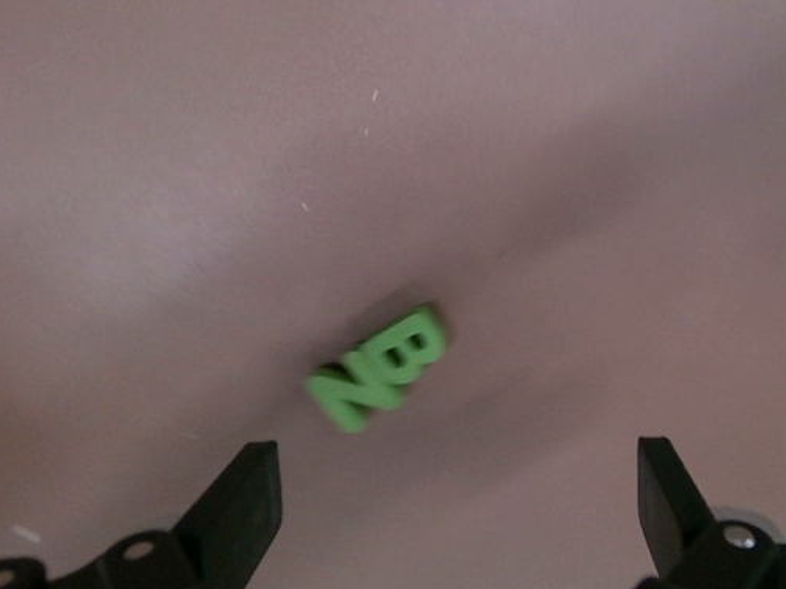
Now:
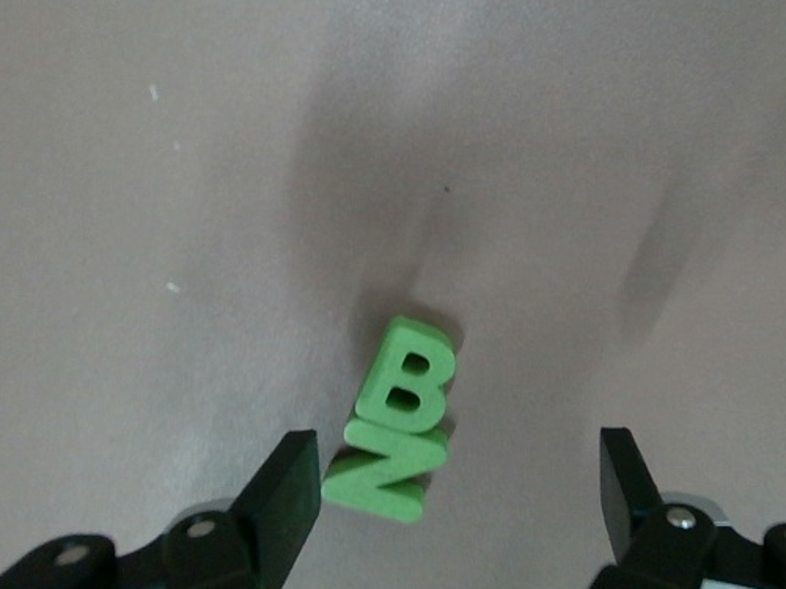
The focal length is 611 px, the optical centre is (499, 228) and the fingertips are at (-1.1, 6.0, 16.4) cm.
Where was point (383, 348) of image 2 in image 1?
[399, 322]
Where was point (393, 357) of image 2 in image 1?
[403, 330]
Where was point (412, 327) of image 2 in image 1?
[427, 316]
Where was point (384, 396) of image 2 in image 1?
[382, 349]
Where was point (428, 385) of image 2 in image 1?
[414, 359]
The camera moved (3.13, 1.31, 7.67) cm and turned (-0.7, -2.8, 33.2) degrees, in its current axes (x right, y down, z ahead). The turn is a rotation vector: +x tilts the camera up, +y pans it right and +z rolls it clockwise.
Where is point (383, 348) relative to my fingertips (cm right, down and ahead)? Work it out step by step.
Same point in image 1: (399, 322)
Lens distortion: small
Corrected for the turn = (399, 322) rotated by (0.7, 2.8, -33.2) degrees = (493, 345)
Disparity in x = 493 - 383 = 110 px
Pixels from centre = 493 - 499 = -6 px
Depth = (focal length * move right - pixels from centre * move ahead) / disparity = (611 * 3.13 - (-6) * 7.67) / 110 = (1912.43 - (-46.02)) / 110 = 1958.45 / 110 = 17.8 cm
Right of the camera = (x - centre x) * depth / focal length = (383 - 499) * 17.8 / 611 = -3.4 cm
Down from the camera = (y - centre y) * depth / focal length = (348 - 228) * 17.8 / 611 = 3.5 cm
From the fingertips = (right, down, depth) - fingertips = (-3.4, 3.5, 17.8) - (-1.1, 6.0, 16.4) = (-2.3, -2.5, 1.4) cm
Would the fingertips close on that exact spot? no
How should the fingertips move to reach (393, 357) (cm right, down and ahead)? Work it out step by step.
Same point in image 1: (403, 330)
Lens distortion: small
Corrected for the turn = (403, 330) rotated by (0.7, 2.8, -33.2) degrees = (501, 350)
Disparity in x = 501 - 393 = 108 px
Pixels from centre = 501 - 499 = 2 px
Depth = (focal length * move right - pixels from centre * move ahead) / disparity = (611 * 3.13 - 2 * 7.67) / 108 = (1912.43 - 15.34) / 108 = 1897.09 / 108 = 17.6 cm
Right of the camera = (x - centre x) * depth / focal length = (393 - 499) * 17.6 / 611 = -3.1 cm
Down from the camera = (y - centre y) * depth / focal length = (357 - 228) * 17.6 / 611 = 3.7 cm
From the fingertips = (right, down, depth) - fingertips = (-3.1, 3.7, 17.6) - (-1.1, 6.0, 16.4) = (-2.0, -2.3, 1.2) cm
Would the fingertips close on that exact spot? no
